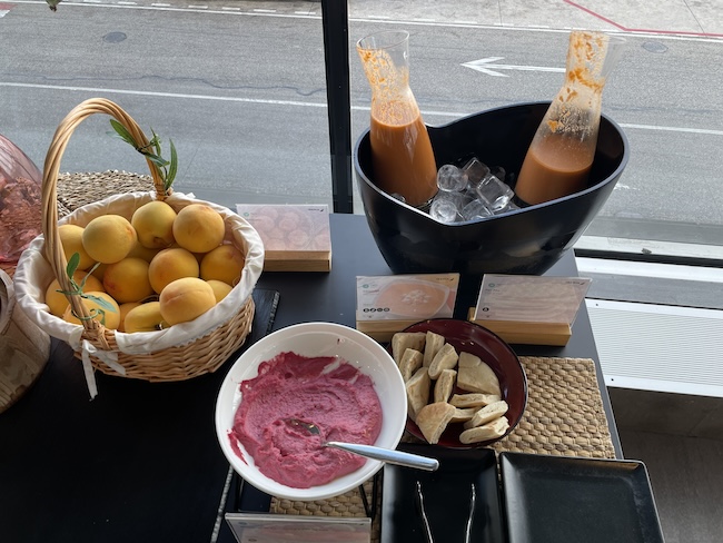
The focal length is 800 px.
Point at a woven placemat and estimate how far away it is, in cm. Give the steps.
Pixel: (537, 430)
Opposite edges: (277, 513), (601, 396)
Size in pixels = sqrt((601 - 277)^2 + (513 - 396)^2) = 344 px
Actual size ≈ 44.8 cm
Depth = focal length * actual size / size in pixels = 800 * 44.8 / 344 = 104.2 cm
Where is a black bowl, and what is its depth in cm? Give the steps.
Pixel: (501, 231)
Opposite edges: (372, 229), (625, 165)
Size in pixels = sqrt((625 - 372)^2 + (229 - 165)^2) = 261 px
Actual size ≈ 33.7 cm
Depth = focal length * actual size / size in pixels = 800 * 33.7 / 261 = 103.3 cm
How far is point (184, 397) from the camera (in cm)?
106.1
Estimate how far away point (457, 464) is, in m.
0.95
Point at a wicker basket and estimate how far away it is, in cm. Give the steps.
Pixel: (132, 347)
Opposite edges: (43, 169), (208, 372)
Size in pixels = sqrt((208 - 43)^2 + (372 - 169)^2) = 262 px
Actual size ≈ 31.5 cm
Depth = focal length * actual size / size in pixels = 800 * 31.5 / 262 = 96.2 cm
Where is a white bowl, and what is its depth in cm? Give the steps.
Pixel: (314, 347)
Opposite edges: (218, 441), (394, 363)
Size in pixels = sqrt((394 - 218)^2 + (441 - 363)^2) = 193 px
Actual size ≈ 23.4 cm
Depth = focal length * actual size / size in pixels = 800 * 23.4 / 193 = 97.0 cm
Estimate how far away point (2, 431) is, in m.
1.03
